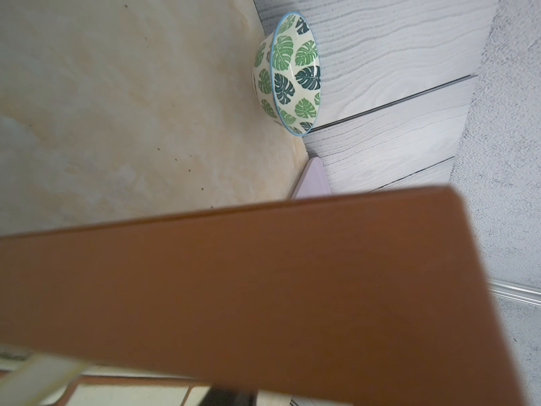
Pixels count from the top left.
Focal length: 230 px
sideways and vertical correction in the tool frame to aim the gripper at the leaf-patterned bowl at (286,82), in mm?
13 mm to the left and 98 mm up.
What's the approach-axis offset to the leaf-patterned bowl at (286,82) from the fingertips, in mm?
262 mm.
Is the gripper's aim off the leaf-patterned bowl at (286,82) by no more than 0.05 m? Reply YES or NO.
NO.
